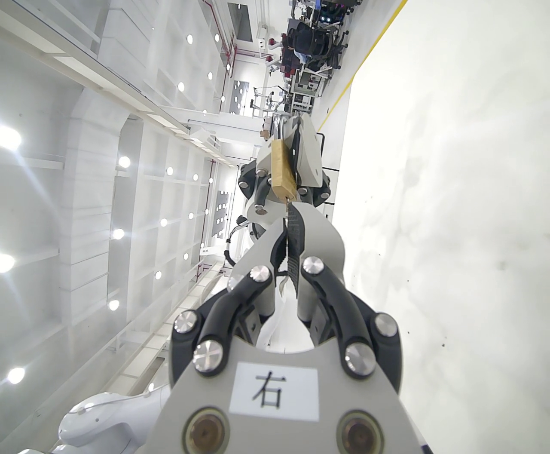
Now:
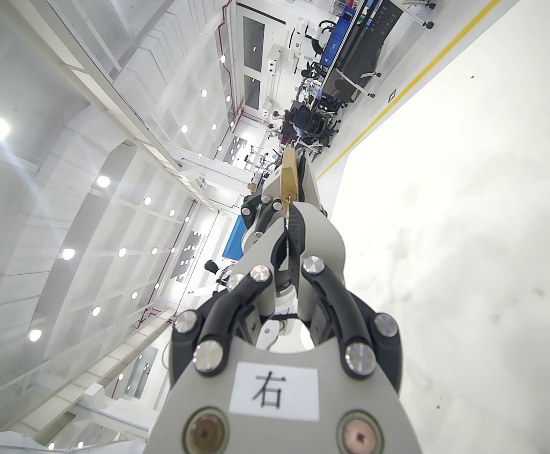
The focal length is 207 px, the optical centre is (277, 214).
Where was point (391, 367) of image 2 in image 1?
on the gripper
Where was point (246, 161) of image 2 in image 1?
[253, 106]
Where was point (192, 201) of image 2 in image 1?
[211, 162]
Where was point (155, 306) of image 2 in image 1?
[206, 261]
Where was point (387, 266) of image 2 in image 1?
[396, 203]
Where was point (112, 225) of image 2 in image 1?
[147, 201]
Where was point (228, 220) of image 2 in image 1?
hidden
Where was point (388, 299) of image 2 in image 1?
[397, 237]
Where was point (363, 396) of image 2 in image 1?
on the gripper
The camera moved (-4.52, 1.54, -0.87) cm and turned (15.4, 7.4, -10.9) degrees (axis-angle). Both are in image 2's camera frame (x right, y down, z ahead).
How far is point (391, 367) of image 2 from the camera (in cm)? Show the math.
Match in image 1: it moves with the camera, so can't triangulate
Depth by eye ~ 5.7 cm
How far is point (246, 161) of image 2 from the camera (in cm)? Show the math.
Match in image 1: (253, 106)
Lens distortion: small
Without the rotation = (253, 106) rotated by (-15.4, -7.4, 10.9) degrees = (243, 163)
Shift in x = 243 - 246 = -3 px, too small to triangulate
Depth by eye ~ 602.6 cm
